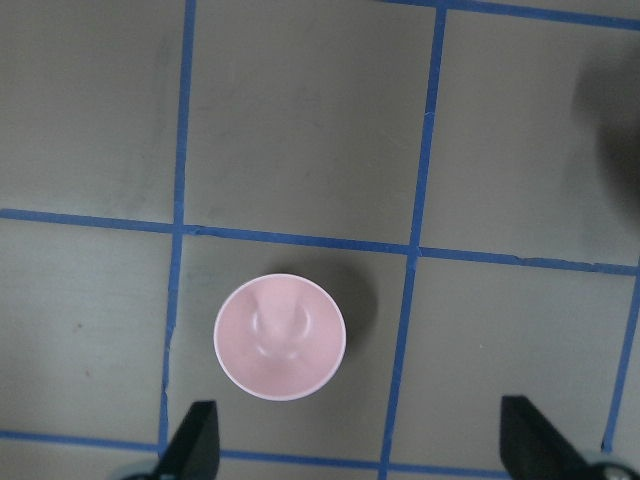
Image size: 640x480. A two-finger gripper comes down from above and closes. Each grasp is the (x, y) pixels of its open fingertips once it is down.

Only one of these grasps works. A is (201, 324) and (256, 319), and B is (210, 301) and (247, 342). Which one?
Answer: A

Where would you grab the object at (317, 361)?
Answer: [[300, 332], [353, 343]]

